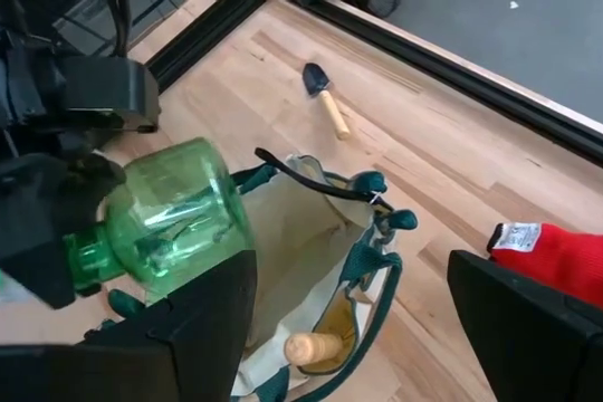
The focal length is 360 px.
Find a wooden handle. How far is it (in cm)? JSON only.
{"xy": [309, 348], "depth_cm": 19.1}
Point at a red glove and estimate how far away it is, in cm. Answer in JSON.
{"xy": [597, 274], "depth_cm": 25.6}
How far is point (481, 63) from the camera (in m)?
1.470
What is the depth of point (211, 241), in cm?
21.0
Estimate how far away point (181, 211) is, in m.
0.204
